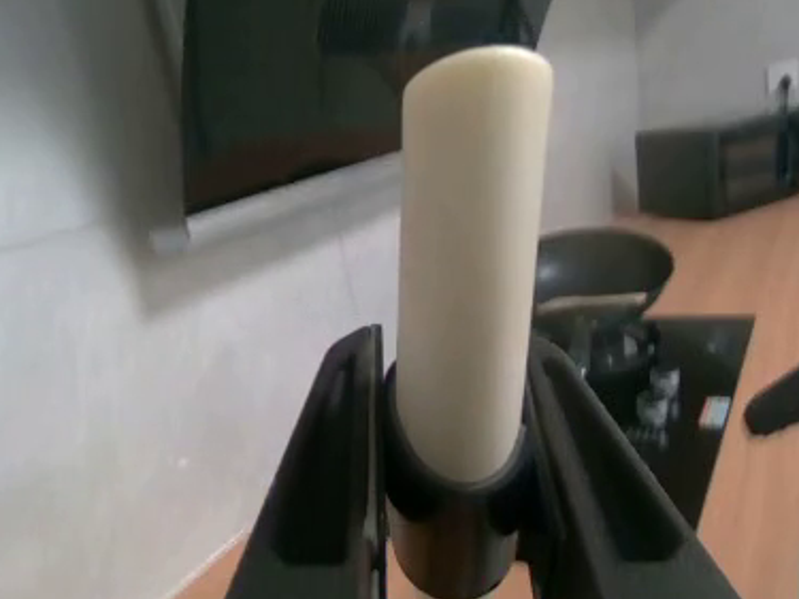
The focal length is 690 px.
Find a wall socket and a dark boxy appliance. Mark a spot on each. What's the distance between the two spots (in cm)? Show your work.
Wall socket: at (780, 71), depth ≈ 161.8 cm
Dark boxy appliance: at (731, 160), depth ≈ 149.7 cm
Gap across the image ≈ 31.5 cm
Depth gap = 161.8 - 149.7 = 12.1 cm
Distance = sqrt(gap across the image^2 + depth gap^2) = sqrt(31.5^2 + 12.1^2) = 33.7 cm
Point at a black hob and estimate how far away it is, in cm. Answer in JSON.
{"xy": [685, 401], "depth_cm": 91.0}
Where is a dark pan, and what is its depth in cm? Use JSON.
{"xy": [599, 265], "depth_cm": 114.0}
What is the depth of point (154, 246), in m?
0.662
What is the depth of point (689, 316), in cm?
113.3
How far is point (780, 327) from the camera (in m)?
1.039
